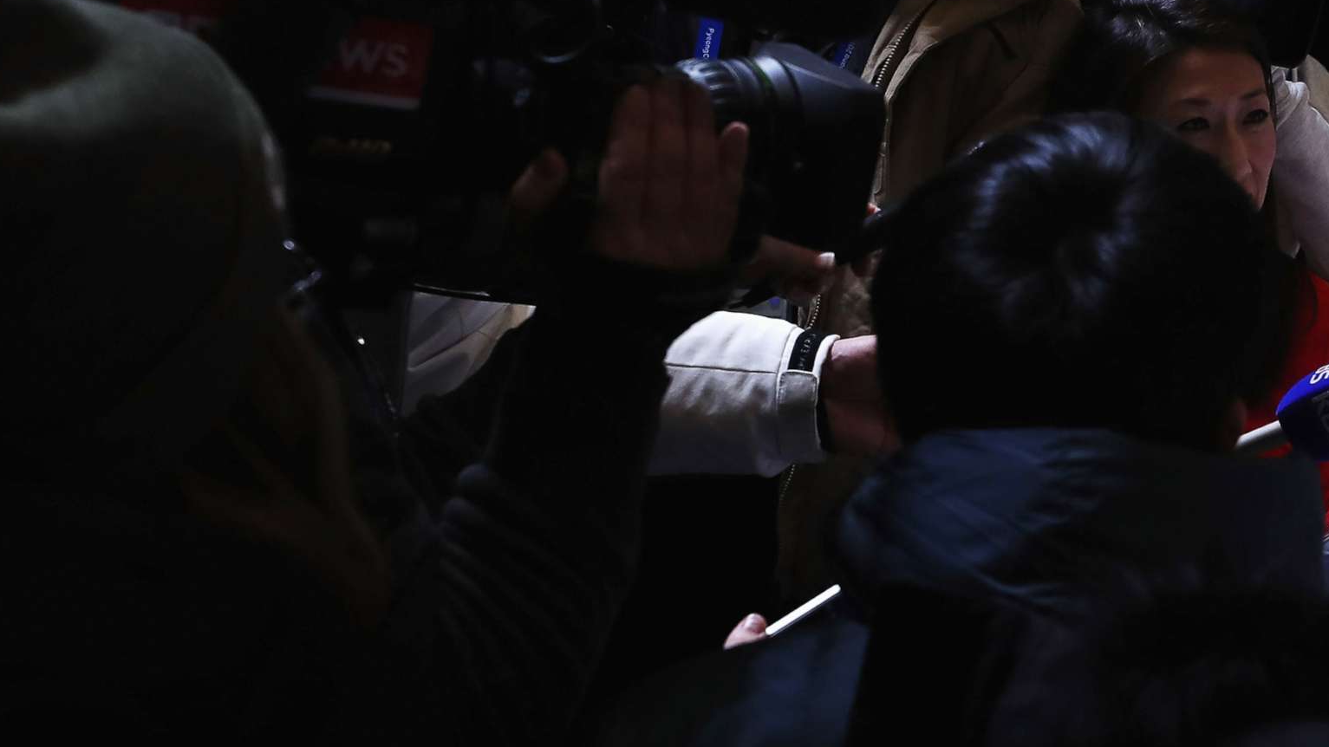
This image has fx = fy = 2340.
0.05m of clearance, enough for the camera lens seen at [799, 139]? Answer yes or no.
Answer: No
